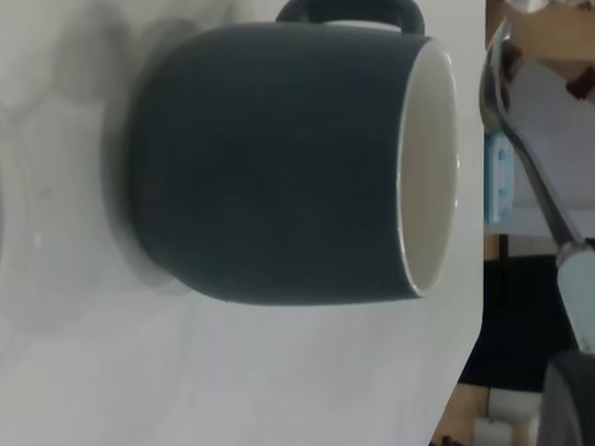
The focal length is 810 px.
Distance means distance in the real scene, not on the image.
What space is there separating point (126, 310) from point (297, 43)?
0.336 ft

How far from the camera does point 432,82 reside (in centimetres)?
25.8

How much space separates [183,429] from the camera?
0.304 metres

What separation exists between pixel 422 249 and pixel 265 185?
6.6cm

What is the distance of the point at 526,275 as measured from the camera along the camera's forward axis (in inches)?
57.08

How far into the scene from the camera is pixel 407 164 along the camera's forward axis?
27.3 centimetres

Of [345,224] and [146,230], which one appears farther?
[146,230]

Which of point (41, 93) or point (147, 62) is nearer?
point (41, 93)

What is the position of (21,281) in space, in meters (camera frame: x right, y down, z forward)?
(-0.074, 0.016, 0.223)

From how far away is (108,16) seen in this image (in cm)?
25.3

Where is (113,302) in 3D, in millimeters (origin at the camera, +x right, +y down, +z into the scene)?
(-58, 25, 260)

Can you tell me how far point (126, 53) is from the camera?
261 millimetres

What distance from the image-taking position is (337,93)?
22.4 cm

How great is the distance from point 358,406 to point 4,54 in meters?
0.344

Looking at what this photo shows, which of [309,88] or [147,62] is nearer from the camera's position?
[309,88]

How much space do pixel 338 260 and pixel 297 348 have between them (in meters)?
0.181

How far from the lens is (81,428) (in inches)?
9.80

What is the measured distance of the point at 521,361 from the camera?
1405 millimetres

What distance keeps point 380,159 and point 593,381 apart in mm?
111

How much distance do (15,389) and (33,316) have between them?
0.020 meters

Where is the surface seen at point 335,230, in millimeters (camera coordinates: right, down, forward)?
(11, 2, 225)
